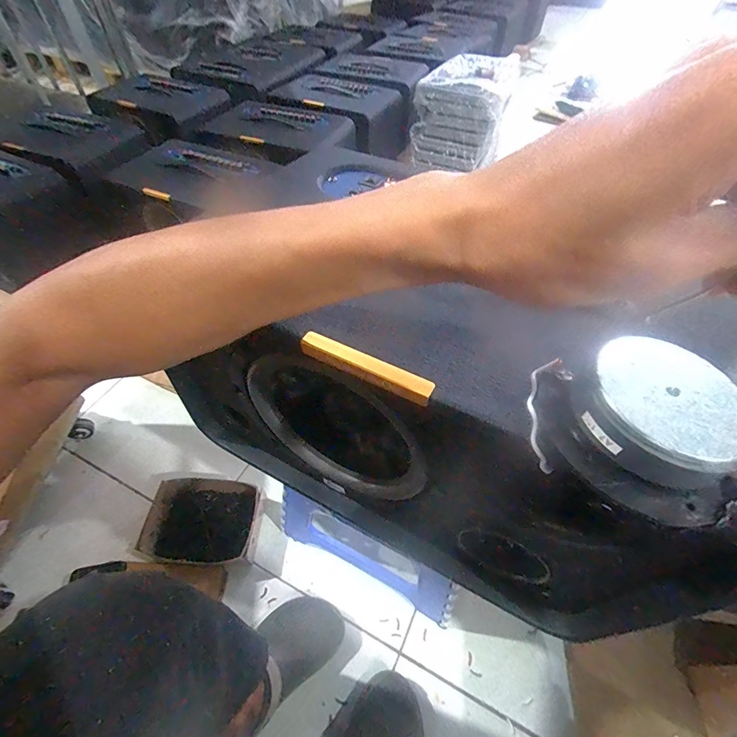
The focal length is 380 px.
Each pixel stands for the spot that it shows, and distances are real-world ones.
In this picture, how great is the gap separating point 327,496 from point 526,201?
1.181ft

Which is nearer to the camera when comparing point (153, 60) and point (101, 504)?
point (101, 504)

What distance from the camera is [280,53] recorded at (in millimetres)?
1507

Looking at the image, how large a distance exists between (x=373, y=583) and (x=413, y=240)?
662 mm

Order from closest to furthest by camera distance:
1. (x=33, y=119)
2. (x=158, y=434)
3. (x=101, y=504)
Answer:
(x=101, y=504), (x=158, y=434), (x=33, y=119)

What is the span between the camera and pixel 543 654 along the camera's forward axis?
1.949ft

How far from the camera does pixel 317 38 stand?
1.58 m

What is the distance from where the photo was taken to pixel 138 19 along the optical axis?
144.4 cm

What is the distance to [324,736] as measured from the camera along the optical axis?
54.0 cm

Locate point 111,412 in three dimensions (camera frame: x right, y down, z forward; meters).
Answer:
(-0.562, 0.096, 0.843)

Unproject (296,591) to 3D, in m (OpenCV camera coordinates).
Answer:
(-0.121, 0.374, 0.645)

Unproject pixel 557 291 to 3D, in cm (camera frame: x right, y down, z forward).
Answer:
(6.8, -2.7, 13.8)

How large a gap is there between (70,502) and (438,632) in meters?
0.69

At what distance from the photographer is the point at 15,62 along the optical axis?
5.938 feet

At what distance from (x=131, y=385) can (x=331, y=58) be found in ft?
5.09

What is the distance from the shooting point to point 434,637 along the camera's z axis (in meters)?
0.61

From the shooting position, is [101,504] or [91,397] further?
[91,397]

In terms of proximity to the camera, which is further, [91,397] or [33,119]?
[33,119]

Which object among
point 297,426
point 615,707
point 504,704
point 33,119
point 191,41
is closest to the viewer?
point 297,426

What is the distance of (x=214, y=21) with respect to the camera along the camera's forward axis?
1581 millimetres

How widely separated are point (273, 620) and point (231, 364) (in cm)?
48.9

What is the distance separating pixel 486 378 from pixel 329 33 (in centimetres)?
201.1

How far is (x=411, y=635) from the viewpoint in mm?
610
